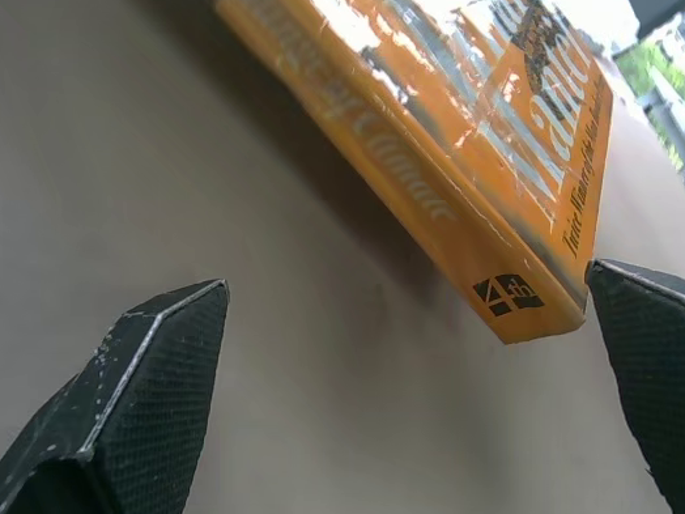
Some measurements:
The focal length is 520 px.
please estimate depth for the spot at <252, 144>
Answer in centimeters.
12.8
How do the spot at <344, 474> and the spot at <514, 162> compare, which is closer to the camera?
spot at <344, 474>
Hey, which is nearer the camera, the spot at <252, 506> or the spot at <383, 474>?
spot at <252, 506>
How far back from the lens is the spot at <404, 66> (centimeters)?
12.4
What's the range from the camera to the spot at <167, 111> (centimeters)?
11.5
